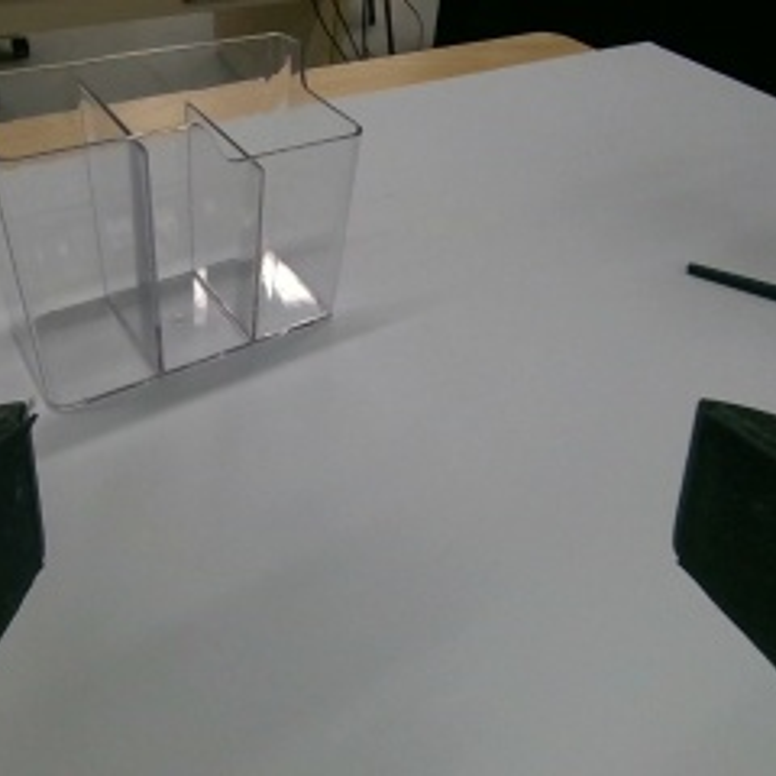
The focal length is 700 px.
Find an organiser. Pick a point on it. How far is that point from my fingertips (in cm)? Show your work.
Where the fingertips would meet: pixel (345, 434), depth ~ 11.4 cm
Organiser: pixel (163, 176), depth ~ 21.6 cm
Forward = object depth - fingertip depth = 21.6 - 11.4 = 10.2 cm
Right of the fingertips ~ -4.7 cm
Down from the fingertips ~ -7.3 cm
Straight-line distance = sqrt(forward**2 + right**2 + down**2) = sqrt(10.2**2 + (-4.7)**2 + (-7.3)**2) = 13.4 cm
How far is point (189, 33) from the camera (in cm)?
212.6
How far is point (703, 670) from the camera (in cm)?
20.4
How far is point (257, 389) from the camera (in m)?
0.28
